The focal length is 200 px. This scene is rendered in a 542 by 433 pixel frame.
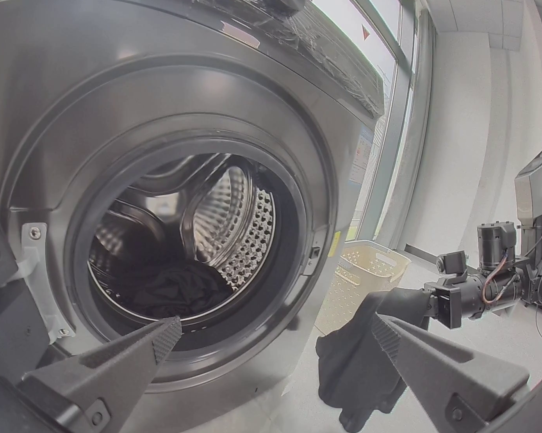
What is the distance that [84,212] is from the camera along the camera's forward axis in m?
0.13

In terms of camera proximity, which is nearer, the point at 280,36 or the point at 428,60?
the point at 280,36

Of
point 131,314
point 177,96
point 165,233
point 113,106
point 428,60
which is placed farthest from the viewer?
point 428,60

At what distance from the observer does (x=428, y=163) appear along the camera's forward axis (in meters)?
1.83

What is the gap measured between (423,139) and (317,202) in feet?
7.34

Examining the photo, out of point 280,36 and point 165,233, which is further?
point 165,233

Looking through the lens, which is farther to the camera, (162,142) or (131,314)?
(131,314)

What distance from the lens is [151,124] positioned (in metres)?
0.14

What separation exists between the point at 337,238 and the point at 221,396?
419 millimetres

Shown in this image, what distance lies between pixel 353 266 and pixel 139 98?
680 mm

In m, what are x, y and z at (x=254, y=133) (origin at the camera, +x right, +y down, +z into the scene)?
(-0.018, -0.090, 0.211)

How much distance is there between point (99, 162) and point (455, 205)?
2597 millimetres

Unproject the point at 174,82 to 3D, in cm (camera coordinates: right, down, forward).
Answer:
(-8.1, -11.2, 14.1)

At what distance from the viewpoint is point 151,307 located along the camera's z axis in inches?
12.24

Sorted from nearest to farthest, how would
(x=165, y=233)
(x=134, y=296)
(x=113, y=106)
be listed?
(x=113, y=106) < (x=134, y=296) < (x=165, y=233)

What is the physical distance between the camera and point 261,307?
33.8 cm

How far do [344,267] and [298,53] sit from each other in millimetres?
630

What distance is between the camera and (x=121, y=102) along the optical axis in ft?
0.40

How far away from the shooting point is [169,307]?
327 mm

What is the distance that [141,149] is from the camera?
146 mm

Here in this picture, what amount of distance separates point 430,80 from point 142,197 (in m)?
2.73

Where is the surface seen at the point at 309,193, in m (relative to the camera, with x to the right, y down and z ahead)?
(0.058, -0.035, 0.302)

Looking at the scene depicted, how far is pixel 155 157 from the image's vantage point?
6.07 inches
